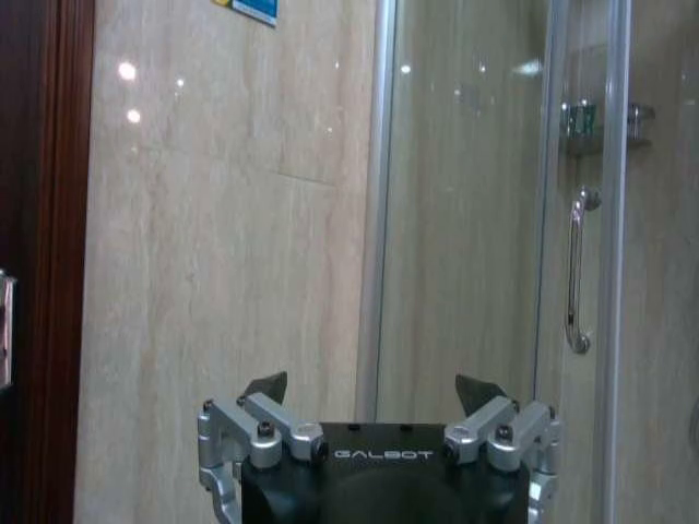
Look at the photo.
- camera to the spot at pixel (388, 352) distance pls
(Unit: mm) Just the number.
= 710
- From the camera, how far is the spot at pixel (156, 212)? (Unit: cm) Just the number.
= 55.6
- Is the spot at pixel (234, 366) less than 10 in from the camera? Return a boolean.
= false
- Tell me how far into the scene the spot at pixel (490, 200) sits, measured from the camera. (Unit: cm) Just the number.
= 53.3
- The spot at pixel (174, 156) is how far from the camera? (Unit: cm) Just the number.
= 56.8
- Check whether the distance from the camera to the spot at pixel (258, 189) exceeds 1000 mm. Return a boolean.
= false
